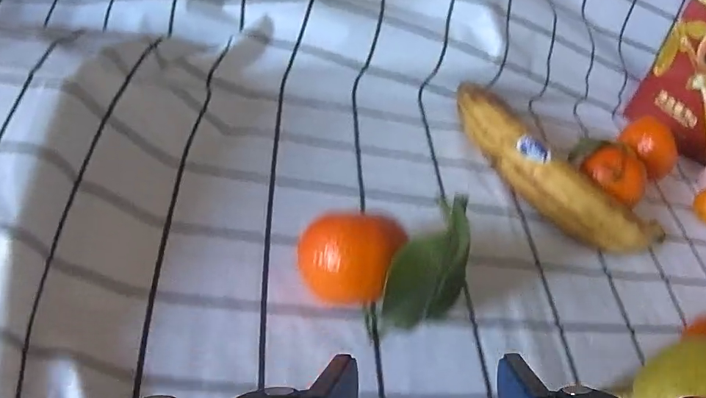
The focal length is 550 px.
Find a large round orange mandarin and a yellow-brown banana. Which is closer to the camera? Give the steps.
Large round orange mandarin: pixel (343, 250), depth ≈ 20.6 cm
Yellow-brown banana: pixel (535, 174), depth ≈ 30.7 cm
Compare the depths: 20.6 < 30.7
Closer: large round orange mandarin
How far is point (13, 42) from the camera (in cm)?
21.1
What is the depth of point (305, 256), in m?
0.213
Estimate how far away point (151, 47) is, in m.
0.275
